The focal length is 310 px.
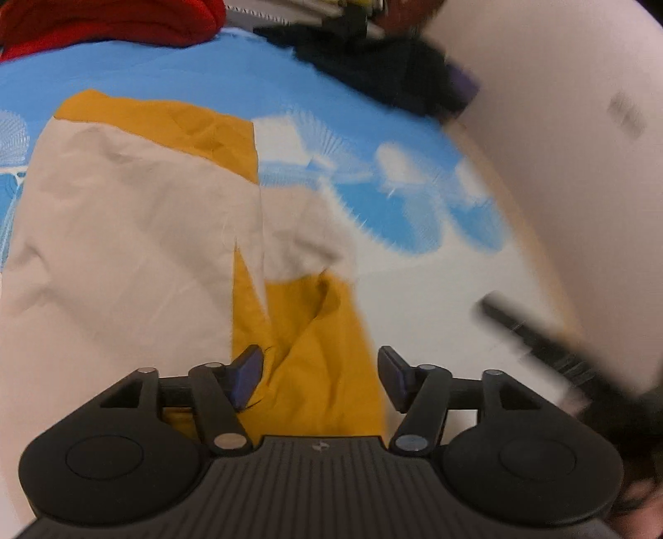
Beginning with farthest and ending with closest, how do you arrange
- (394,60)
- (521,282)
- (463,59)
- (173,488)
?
(463,59) → (394,60) → (521,282) → (173,488)

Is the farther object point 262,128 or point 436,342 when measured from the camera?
point 262,128

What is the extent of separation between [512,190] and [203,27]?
1.311 meters

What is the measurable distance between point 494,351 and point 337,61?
874 mm

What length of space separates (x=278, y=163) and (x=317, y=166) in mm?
71

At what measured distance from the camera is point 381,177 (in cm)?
56.8

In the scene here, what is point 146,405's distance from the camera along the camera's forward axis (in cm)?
6.9

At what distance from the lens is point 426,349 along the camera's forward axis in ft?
1.299

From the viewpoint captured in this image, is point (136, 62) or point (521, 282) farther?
point (521, 282)

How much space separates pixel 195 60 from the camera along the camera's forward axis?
0.511m

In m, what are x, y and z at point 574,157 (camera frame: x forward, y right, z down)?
(0.874, 1.017, -0.490)

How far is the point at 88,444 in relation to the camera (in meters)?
0.046

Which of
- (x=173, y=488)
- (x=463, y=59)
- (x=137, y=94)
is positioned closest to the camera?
(x=173, y=488)

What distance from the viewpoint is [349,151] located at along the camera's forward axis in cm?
56.4

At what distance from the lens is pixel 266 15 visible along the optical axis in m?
0.877

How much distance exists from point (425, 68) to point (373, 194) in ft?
2.109

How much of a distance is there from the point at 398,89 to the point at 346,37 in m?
0.252

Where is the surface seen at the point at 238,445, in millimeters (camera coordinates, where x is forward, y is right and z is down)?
(58, -19, 36)

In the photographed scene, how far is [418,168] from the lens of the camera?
684mm

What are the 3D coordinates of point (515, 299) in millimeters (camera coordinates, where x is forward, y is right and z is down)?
(605, 435, 48)

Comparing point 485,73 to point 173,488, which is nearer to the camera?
point 173,488

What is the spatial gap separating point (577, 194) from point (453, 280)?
936 mm

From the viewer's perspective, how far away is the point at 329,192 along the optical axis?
466mm
